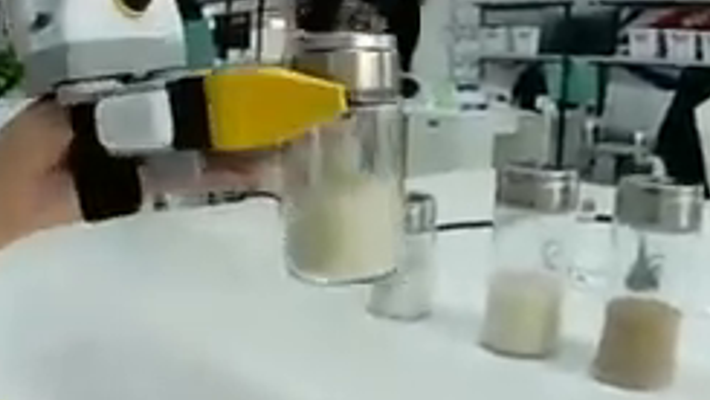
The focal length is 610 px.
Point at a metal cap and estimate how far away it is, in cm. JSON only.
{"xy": [355, 59], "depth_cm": 20.8}
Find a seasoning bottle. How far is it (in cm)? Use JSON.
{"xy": [534, 204], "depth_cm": 35.6}
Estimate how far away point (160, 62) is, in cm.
28.7
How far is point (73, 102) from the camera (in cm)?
25.2
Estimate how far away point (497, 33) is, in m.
5.648
